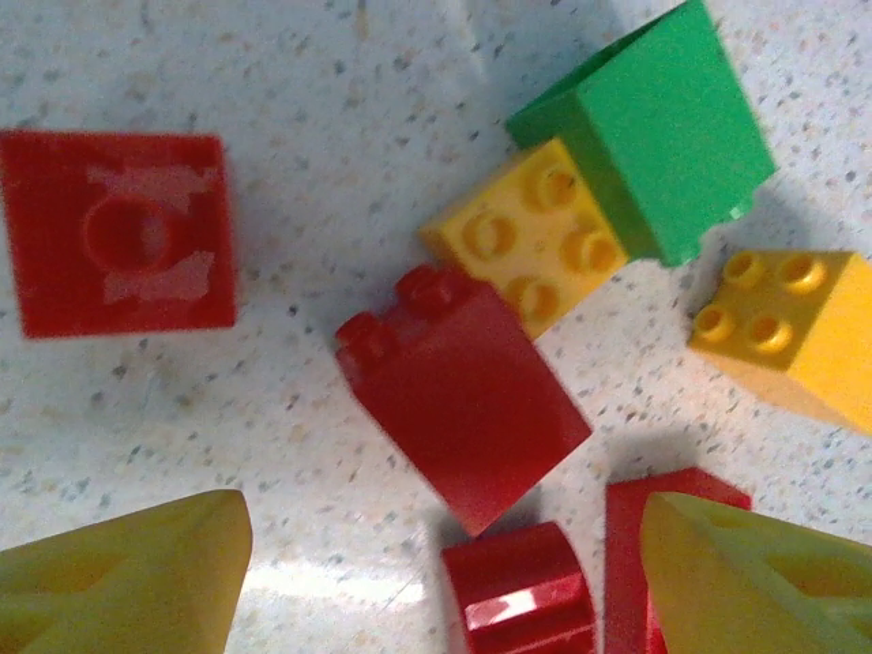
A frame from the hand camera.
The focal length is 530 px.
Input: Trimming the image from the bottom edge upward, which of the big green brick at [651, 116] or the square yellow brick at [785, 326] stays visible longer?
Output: The big green brick.
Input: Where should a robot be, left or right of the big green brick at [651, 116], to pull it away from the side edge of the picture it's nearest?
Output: Left.
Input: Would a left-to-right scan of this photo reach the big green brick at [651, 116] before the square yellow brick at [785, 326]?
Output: Yes.
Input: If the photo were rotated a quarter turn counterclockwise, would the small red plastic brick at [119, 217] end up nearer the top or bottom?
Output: Bottom.
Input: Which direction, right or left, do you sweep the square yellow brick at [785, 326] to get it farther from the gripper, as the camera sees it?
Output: Right.
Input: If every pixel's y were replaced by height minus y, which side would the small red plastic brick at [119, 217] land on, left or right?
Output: Left.
